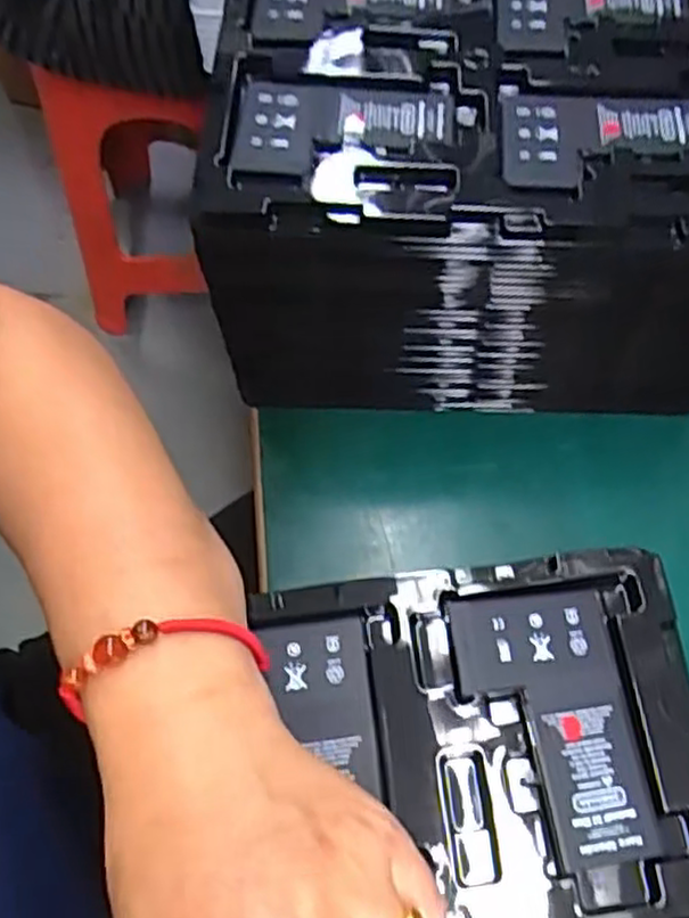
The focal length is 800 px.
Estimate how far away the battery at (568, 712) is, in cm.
30.2
